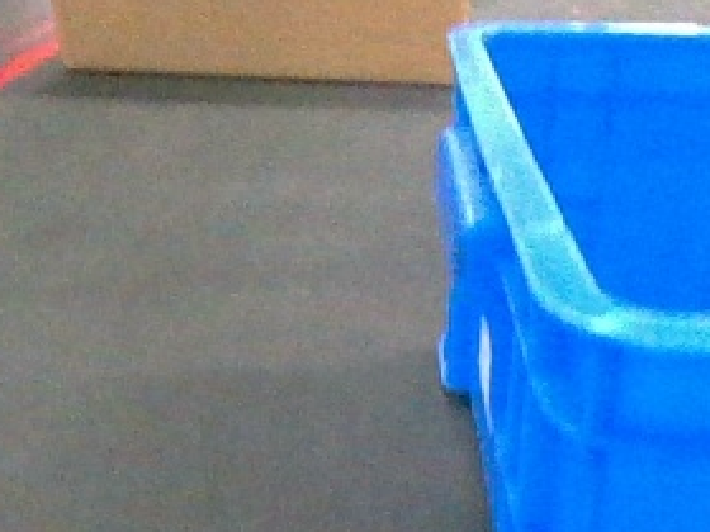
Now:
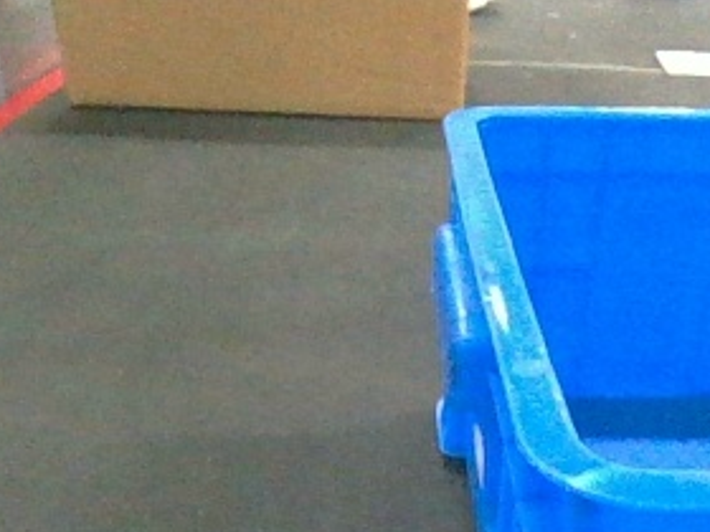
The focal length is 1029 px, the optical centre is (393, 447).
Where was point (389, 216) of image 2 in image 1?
[389, 172]
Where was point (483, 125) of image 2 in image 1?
[489, 42]
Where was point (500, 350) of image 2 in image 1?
[512, 215]
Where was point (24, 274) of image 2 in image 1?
[14, 223]
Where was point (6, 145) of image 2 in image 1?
out of view
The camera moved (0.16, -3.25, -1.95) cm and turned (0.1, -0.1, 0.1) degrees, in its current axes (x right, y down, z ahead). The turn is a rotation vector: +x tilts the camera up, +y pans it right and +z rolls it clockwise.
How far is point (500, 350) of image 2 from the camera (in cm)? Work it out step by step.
Match in image 1: (512, 215)
Lens distortion: small
With the camera's turn undone = (512, 215) rotated by (-0.1, 0.1, -0.1) degrees = (513, 217)
Parallax in y = 217 - 350 = -133 px
Pixels from centre = 217 - 447 = -230 px
Depth = (focal length * move down - pixels from centre * move ahead) / parallax = (1029 * (-3.25) - (-230) * (-1.95)) / (-133) = (-3344.25 - 448.5) / (-133) = -3792.75 / (-133) = 28.5 cm
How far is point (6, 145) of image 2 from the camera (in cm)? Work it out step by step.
Match in image 1: out of view, so can't triangulate
Depth ≈ 105.2 cm
